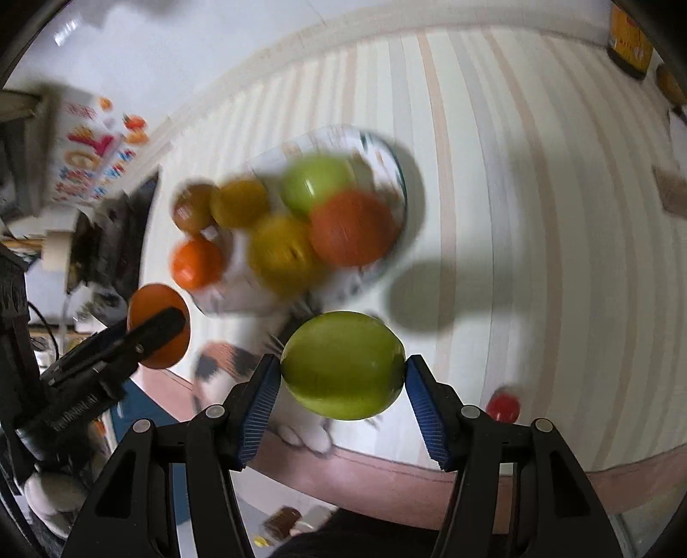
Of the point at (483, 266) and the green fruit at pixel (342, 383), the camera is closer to the green fruit at pixel (342, 383).
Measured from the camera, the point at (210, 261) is 25.6cm away.
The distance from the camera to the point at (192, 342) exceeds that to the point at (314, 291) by 11.3cm.
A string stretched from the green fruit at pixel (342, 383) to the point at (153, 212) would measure 55.0cm.
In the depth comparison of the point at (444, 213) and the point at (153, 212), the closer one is the point at (444, 213).
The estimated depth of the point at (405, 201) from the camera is 17.3cm.
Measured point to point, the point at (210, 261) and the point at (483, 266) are 25.5cm apart.
